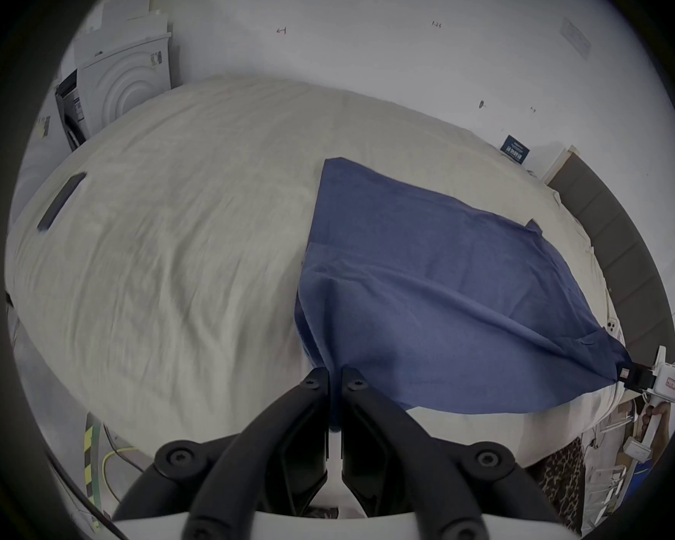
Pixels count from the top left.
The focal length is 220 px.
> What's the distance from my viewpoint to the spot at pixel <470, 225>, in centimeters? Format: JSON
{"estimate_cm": 30.0}
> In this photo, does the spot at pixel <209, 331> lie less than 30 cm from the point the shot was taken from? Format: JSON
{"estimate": true}
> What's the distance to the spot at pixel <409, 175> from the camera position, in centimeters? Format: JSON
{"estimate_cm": 34.9}
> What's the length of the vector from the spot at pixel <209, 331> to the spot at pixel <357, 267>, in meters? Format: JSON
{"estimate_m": 0.147}
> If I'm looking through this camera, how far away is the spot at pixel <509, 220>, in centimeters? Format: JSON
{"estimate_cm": 34.0}
